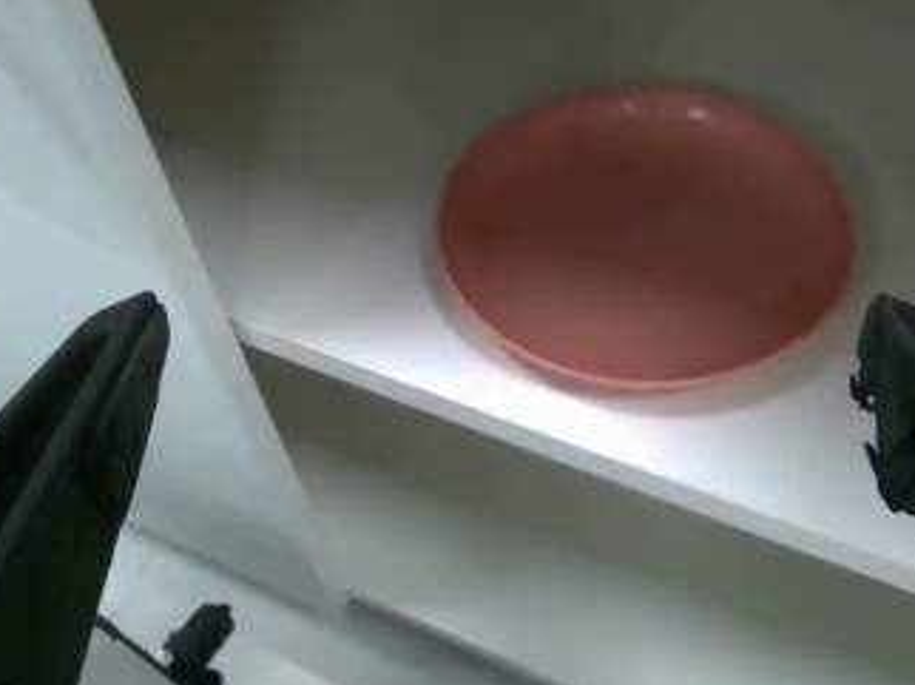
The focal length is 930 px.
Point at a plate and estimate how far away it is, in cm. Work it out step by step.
Position in the image: (646, 234)
Endpoints: (439, 238), (853, 238)
Apparent size = 853 - 439 = 414 px
Real size ≈ 16.2 cm
Depth = focal length × real size / apparent size = 930 × 16.2 / 414 = 36.4 cm
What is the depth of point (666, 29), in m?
0.468
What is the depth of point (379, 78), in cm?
46.0
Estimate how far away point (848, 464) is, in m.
0.325
